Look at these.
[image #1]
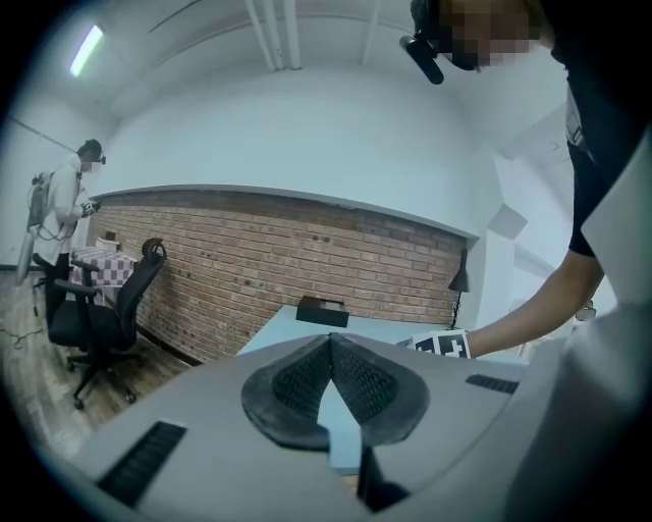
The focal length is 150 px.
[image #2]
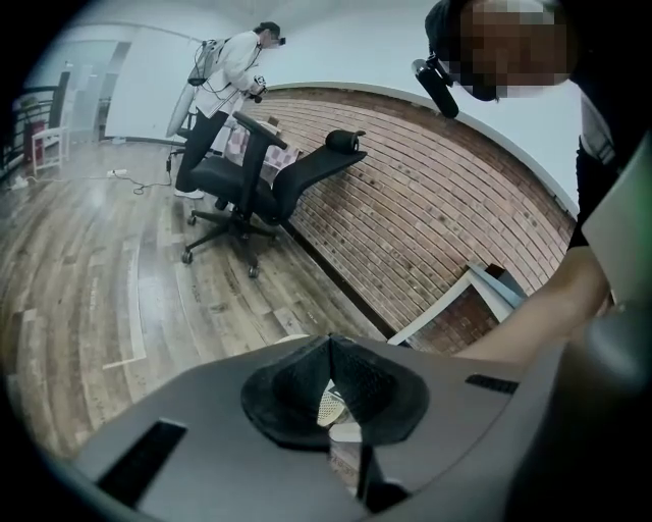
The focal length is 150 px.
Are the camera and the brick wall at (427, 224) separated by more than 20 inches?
yep

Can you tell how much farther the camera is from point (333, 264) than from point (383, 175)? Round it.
approx. 13 inches

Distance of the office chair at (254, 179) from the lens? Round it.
approx. 22 inches

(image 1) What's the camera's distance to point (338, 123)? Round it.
approx. 33 inches

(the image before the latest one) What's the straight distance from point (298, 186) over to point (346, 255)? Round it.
approx. 19 inches

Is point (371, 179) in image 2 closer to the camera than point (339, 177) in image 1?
nope

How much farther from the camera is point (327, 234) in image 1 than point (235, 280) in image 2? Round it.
6 inches

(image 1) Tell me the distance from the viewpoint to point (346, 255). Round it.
approx. 37 inches

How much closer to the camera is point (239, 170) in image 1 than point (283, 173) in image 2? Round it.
6 inches

